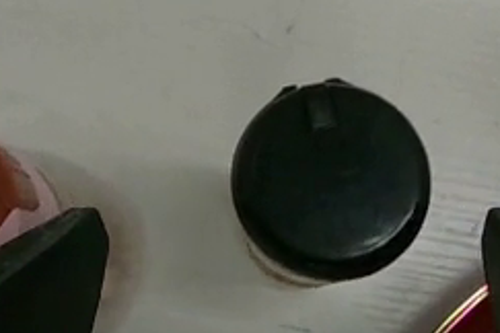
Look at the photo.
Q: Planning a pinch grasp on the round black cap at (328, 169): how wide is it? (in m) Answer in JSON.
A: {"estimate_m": 0.040}
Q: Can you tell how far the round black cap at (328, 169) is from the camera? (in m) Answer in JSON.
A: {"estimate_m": 0.164}
